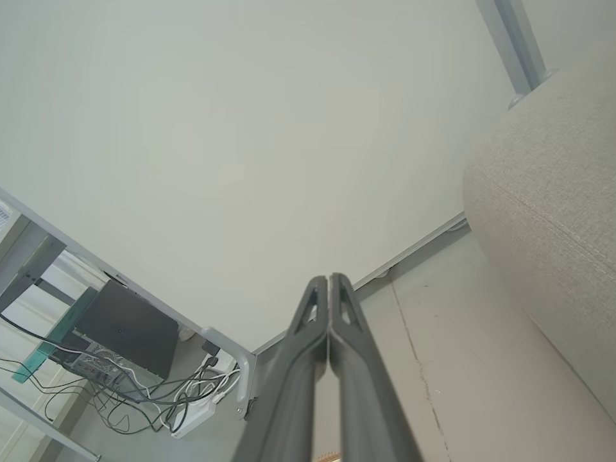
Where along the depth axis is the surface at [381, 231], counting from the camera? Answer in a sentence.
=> It's 29.2 inches away.
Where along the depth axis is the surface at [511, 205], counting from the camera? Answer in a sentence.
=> It's 12.1 inches away.
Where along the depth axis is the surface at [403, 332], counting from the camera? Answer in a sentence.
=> It's 27.9 inches away.
